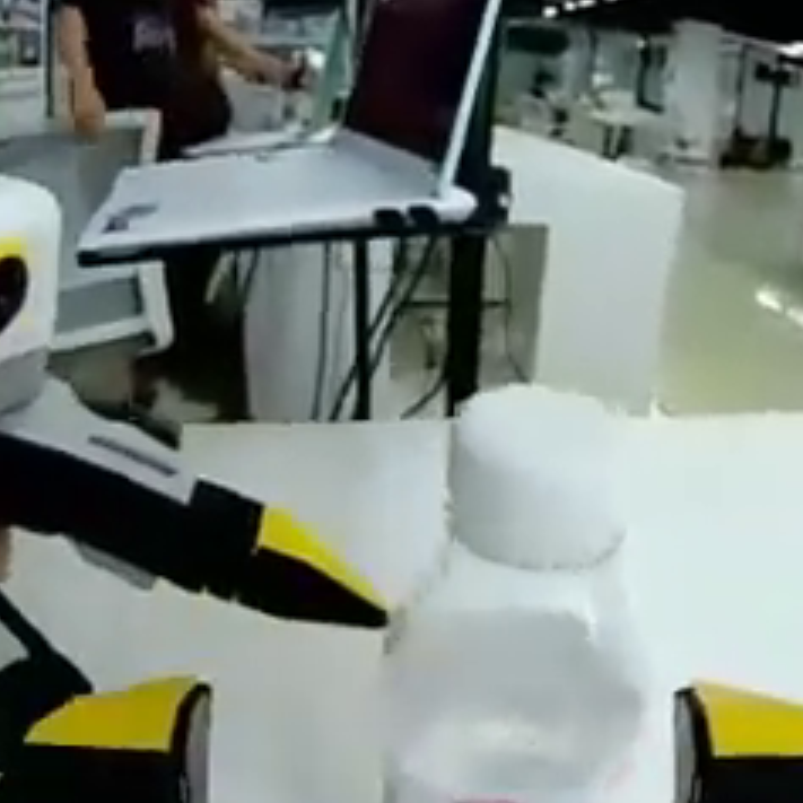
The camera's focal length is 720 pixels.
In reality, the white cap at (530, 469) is 2.8 cm wide.
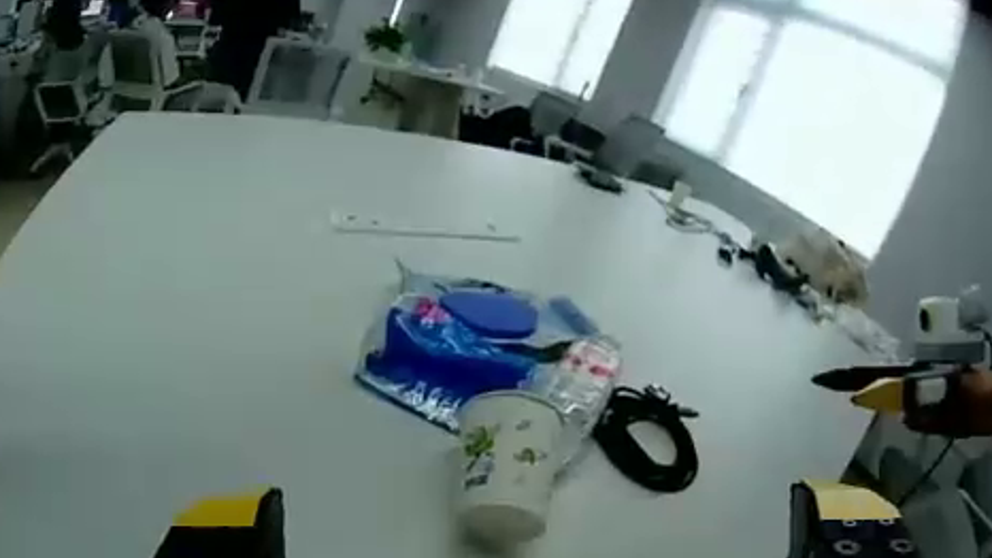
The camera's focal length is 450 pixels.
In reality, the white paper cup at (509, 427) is 5.8 cm wide.
